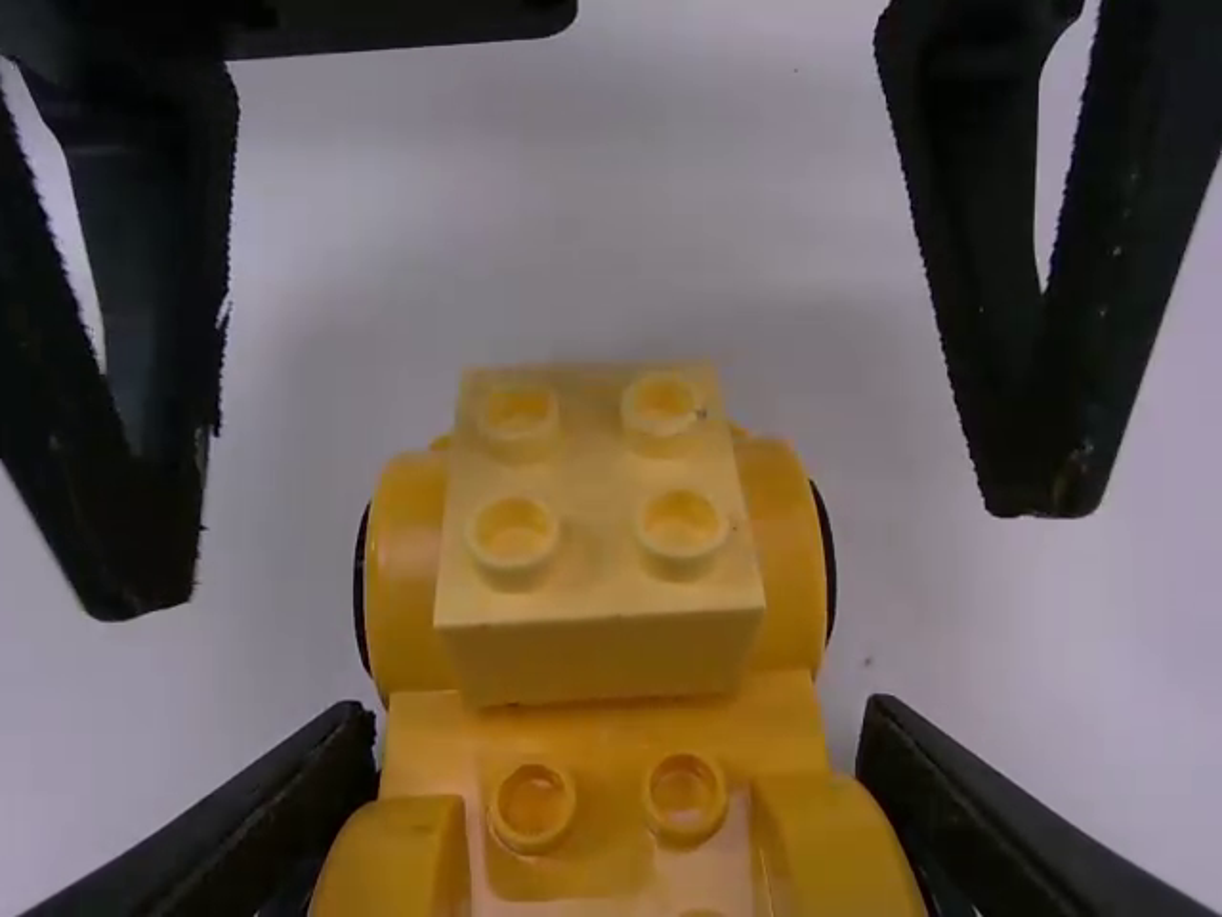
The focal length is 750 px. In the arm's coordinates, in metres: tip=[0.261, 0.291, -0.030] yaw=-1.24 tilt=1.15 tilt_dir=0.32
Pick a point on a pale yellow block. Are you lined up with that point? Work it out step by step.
Pale yellow block: at (594, 545)
Going straight down, the gripper lands at: (618, 741)
Offset right in the picture ≈ -0.003 m
Offset up in the picture ≈ 0.009 m
Picture right, in the arm's axes = (cos(yaw), sin(yaw)) = (cos(-1.24), sin(-1.24)) = (0.325, -0.946)
Picture up, in the arm's axes = (-sin(yaw), cos(yaw)) = (0.946, 0.325)
Move = offset right × picture right + offset up × picture up = -0.003 × (0.325, -0.946) + 0.009 × (0.946, 0.325) = (0.008, 0.006) m
New position = tip + move = (0.261, 0.291) + (0.008, 0.006) = (0.269, 0.297) m
Distance to move = √(0.008² + 0.006²) = 0.010 m
Lined up (within 0.02 m)? 0.010 < 0.02, so yes
